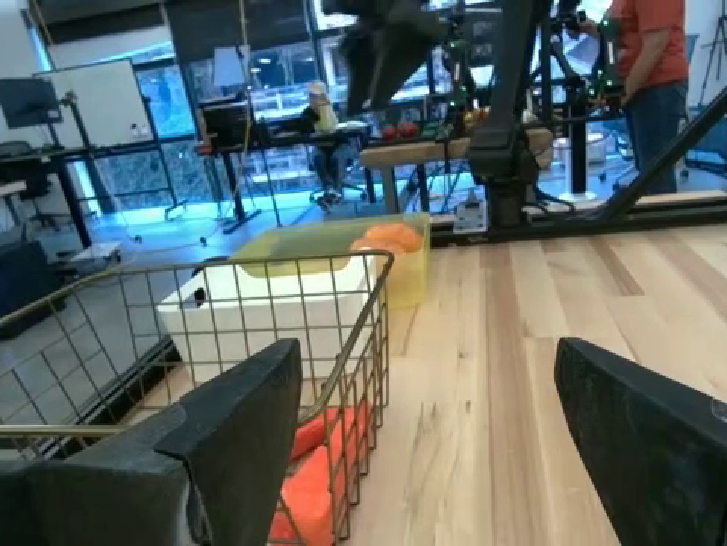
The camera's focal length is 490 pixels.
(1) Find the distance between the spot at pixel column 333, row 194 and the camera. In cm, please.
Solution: 408.0 cm.
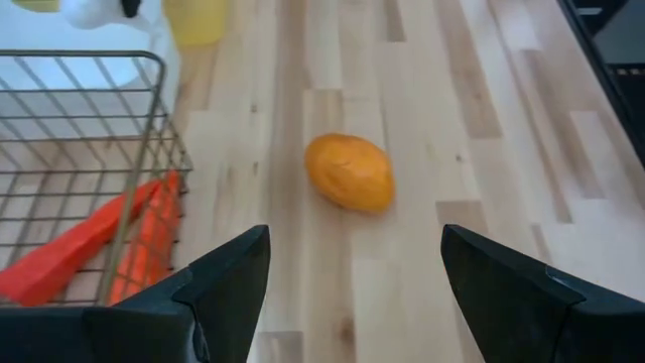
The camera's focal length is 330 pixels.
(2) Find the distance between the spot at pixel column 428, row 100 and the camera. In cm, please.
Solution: 37.9 cm.
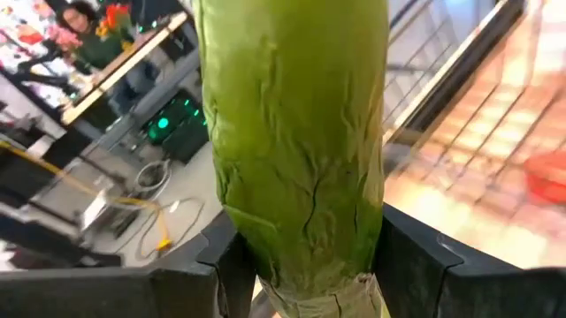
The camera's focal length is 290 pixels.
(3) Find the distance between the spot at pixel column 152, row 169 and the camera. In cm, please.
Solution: 265.2 cm.
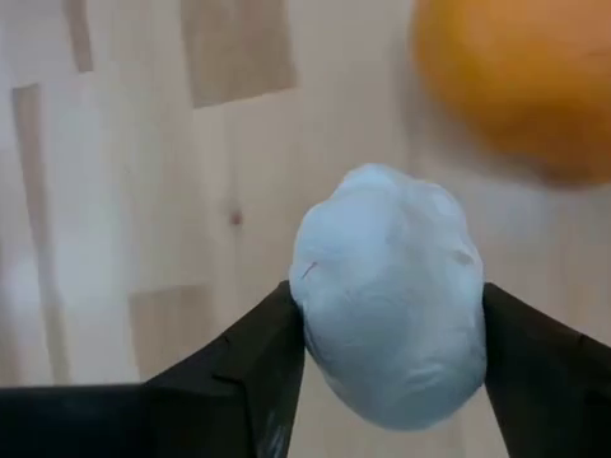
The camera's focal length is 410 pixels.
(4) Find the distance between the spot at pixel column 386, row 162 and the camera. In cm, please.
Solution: 15.9 cm.
